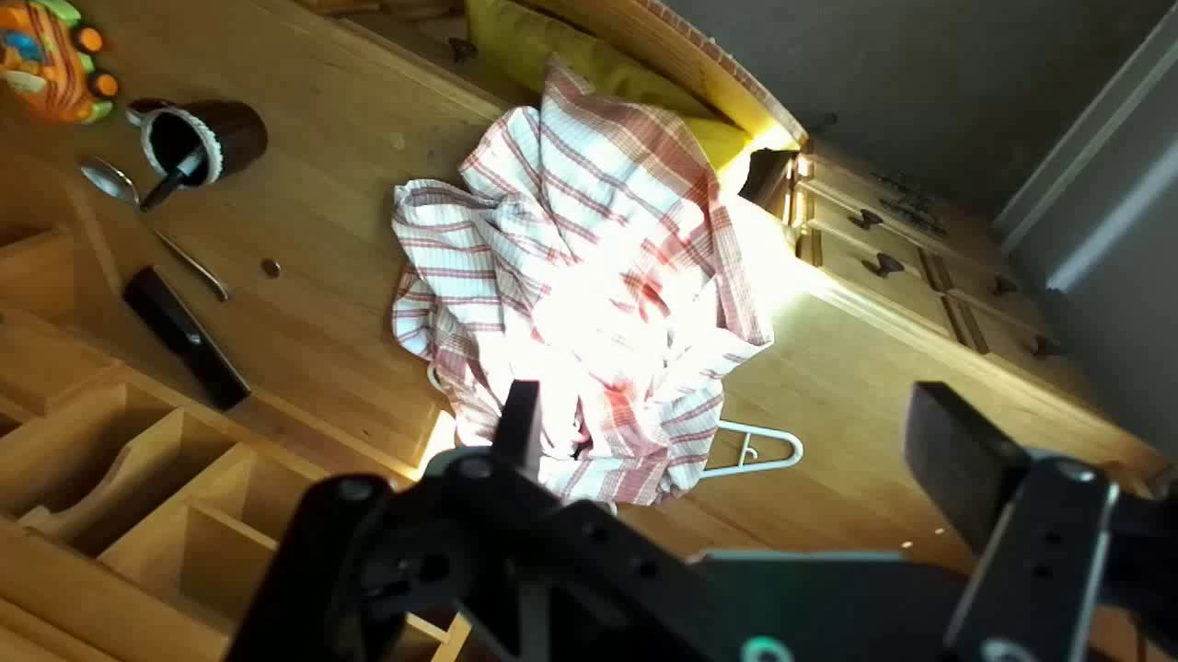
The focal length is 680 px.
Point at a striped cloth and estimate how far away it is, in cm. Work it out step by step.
Position in the image: (574, 288)
Opposite edges: (469, 157), (708, 449)
Span in the image = √((708 − 469)² + (449 − 157)²) = 377 px
True span ≈ 37.8 cm
Distance = focal length × true span / span in the image = 680 × 37.8 / 377 = 68.2 cm
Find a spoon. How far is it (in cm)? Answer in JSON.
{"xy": [108, 177], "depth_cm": 74.9}
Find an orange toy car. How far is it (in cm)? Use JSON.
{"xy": [51, 42], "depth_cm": 65.3}
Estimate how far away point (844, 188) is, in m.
0.973
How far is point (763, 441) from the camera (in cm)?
70.0
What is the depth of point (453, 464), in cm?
11.6
